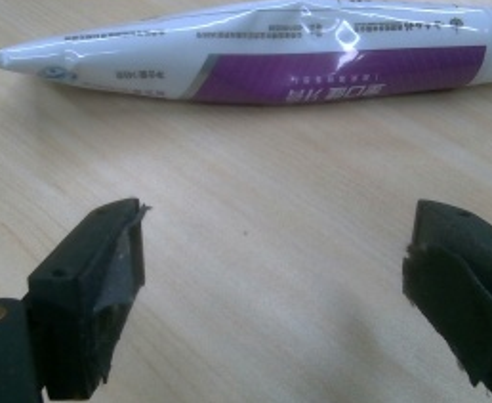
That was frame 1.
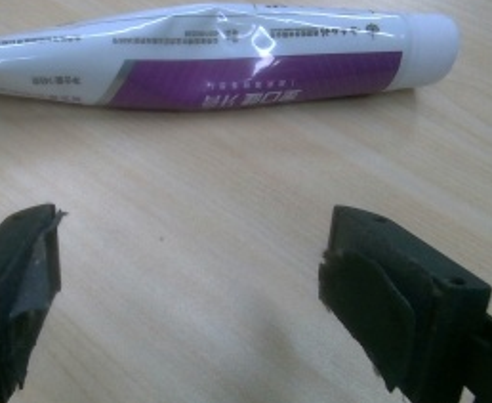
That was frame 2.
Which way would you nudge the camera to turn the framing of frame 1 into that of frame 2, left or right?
right
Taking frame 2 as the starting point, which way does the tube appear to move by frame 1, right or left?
right
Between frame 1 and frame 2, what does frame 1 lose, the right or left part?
right
